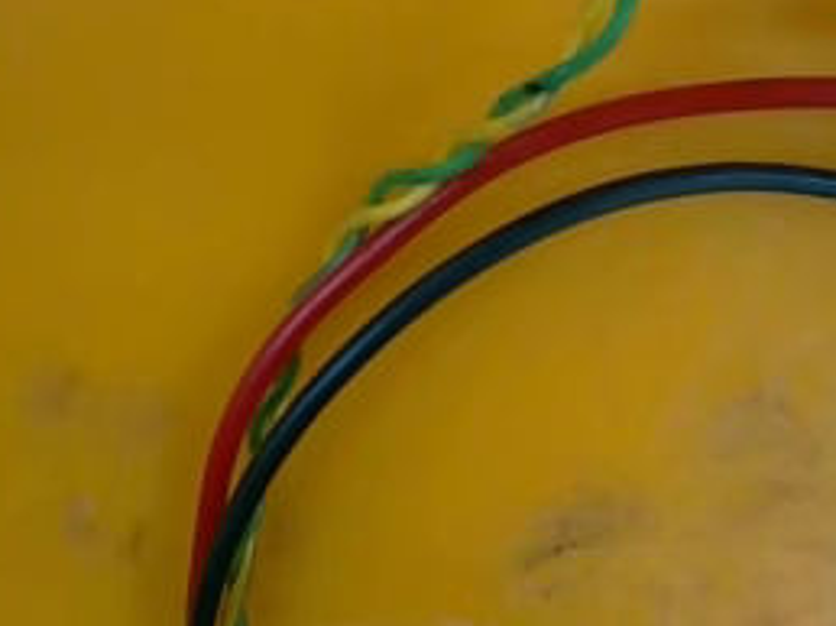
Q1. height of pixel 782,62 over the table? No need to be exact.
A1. 0 mm

